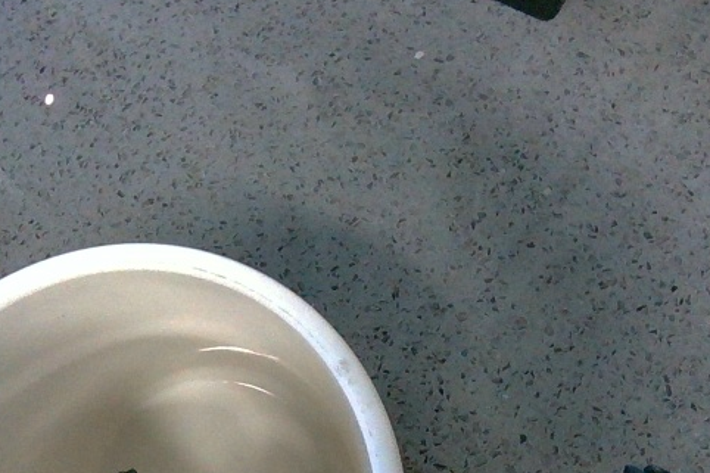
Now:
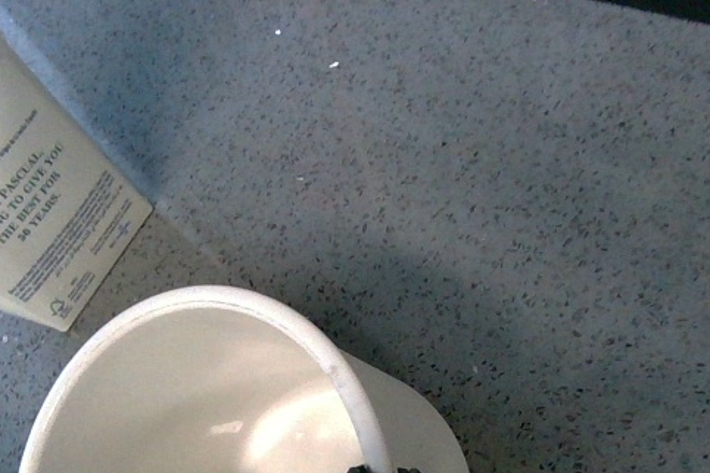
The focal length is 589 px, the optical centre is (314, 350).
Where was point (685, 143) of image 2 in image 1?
[246, 20]
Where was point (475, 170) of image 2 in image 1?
[54, 31]
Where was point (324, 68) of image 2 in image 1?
out of view
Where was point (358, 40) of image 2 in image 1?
out of view
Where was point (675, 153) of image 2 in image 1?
[236, 28]
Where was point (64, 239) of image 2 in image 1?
out of view
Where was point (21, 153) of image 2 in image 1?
out of view
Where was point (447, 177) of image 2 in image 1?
[25, 37]
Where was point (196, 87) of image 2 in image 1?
out of view
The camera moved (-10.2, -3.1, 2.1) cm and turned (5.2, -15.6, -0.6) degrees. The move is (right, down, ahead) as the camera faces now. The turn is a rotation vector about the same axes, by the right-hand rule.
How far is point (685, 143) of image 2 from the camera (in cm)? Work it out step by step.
Match in image 1: (246, 20)
Lens distortion: small
Corrected for the turn = (246, 20) rotated by (-5.2, 15.6, 0.6) degrees = (410, 86)
Parallax in x = 410 - 685 = -275 px
Pixels from centre = 410 - 314 = 96 px
Depth = (focal length × move right - pixels from centre × move ahead) / parallax = (589 × (-10.2) - 96 × 2.1) / (-275) = (-6007.8 - 201.6) / (-275) = -6209.4 / (-275) = 22.6 cm
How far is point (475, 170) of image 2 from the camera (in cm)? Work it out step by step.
Match in image 1: (54, 31)
Lens distortion: small
Corrected for the turn = (54, 31) rotated by (-5.2, 15.6, 0.6) degrees = (238, 116)
Parallax in x = 238 - 475 = -237 px
Pixels from centre = 238 - 314 = -76 px
Depth = (focal length × move right - pixels from centre × move ahead) / parallax = (589 × (-10.2) - (-76) × 2.1) / (-237) = (-6007.8 - (-159.6)) / (-237) = -5848.2 / (-237) = 24.7 cm
